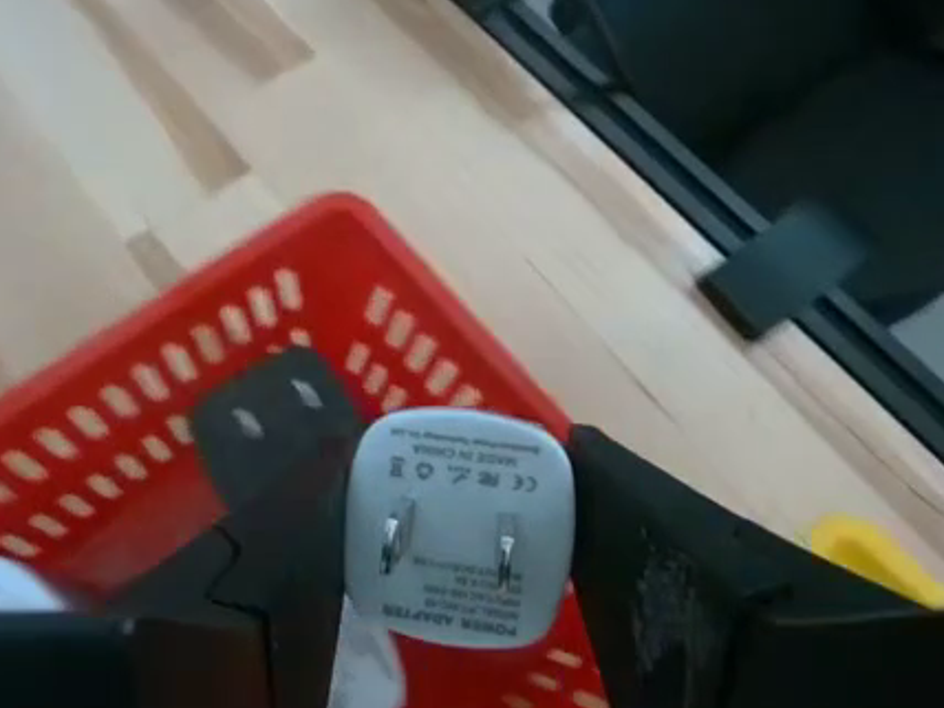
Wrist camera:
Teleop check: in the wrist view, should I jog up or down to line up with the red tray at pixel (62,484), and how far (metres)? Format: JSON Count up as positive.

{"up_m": -0.024}

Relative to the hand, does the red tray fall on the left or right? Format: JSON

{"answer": "left"}

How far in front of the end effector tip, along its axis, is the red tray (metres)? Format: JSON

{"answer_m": 0.031}

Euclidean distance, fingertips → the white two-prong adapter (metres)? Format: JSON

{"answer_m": 0.017}

